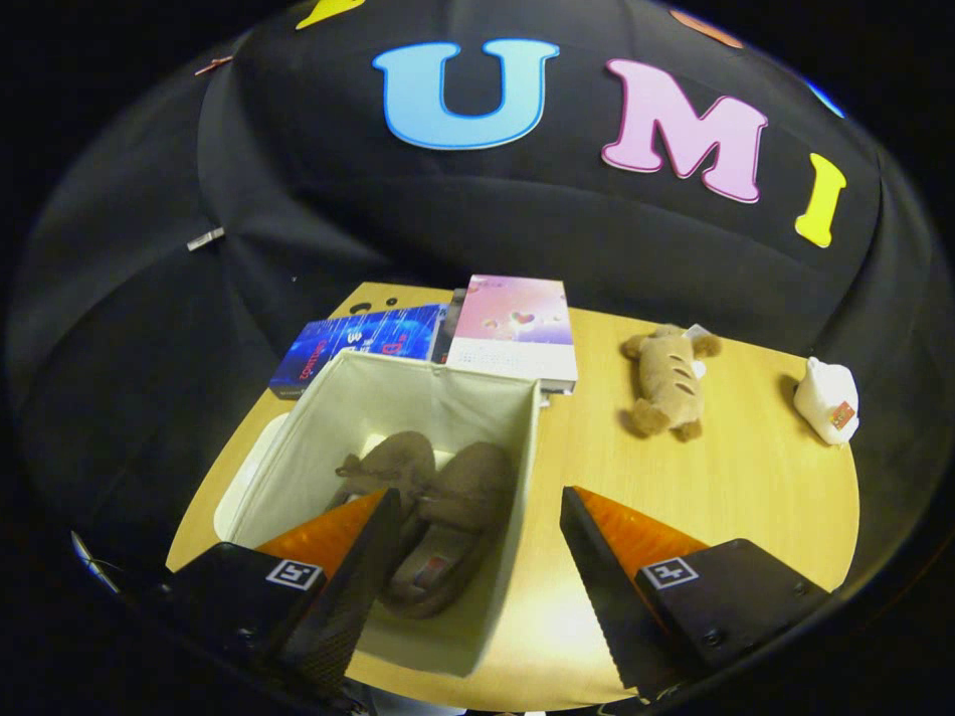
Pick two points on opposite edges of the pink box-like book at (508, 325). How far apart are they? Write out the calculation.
Physical size: about 16.2 cm
Edges: (459, 311), (573, 343)
Size in the image = sqrt((573 - 459)^2 + (343 - 311)^2) = 118 px
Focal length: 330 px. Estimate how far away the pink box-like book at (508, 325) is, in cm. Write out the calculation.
Distance = focal length * physical size / size in the image = 330 * 16.2 / 118 = 45.3 cm
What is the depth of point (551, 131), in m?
0.419
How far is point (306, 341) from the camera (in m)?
0.494
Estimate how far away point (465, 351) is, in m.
0.390
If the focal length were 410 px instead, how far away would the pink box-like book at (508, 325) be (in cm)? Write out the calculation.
Distance = focal length * physical size / size in the image = 410 * 16.2 / 118 = 56.3 cm
